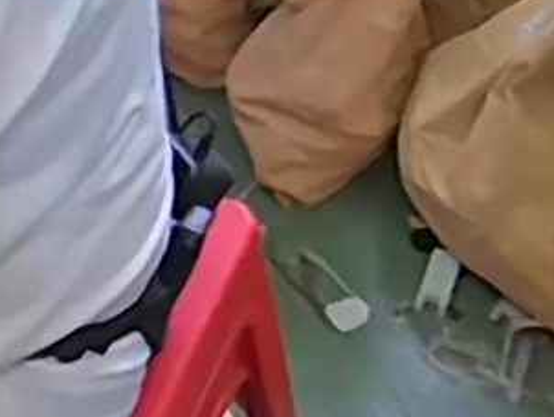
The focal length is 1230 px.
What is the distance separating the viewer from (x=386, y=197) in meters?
1.67

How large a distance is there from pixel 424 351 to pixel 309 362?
14.7 centimetres

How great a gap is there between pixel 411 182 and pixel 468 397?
294mm

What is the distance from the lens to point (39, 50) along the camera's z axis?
600 millimetres

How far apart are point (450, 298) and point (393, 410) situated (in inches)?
6.79

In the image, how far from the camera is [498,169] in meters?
1.55

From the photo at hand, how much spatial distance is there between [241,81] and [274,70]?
2.71 inches

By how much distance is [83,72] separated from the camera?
0.66 meters

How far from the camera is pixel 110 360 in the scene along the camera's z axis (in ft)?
2.67

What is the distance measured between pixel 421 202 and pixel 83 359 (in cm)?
89.4

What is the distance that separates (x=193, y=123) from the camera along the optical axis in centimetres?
94.0

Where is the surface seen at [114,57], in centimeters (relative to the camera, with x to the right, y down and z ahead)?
(-8.9, -8.2, 67.3)

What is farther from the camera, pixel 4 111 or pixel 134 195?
pixel 134 195

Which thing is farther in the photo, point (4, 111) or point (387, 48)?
point (387, 48)

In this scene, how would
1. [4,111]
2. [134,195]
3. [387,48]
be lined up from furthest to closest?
[387,48]
[134,195]
[4,111]

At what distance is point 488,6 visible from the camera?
1.71 m

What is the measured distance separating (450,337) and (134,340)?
781 millimetres

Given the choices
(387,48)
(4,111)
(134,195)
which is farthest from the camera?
(387,48)

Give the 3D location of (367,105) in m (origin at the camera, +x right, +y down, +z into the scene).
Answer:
(0.118, -0.134, 1.597)

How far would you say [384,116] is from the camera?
5.272 ft

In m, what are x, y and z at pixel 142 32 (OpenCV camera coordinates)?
(-0.077, -0.101, 0.704)

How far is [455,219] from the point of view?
4.976 ft
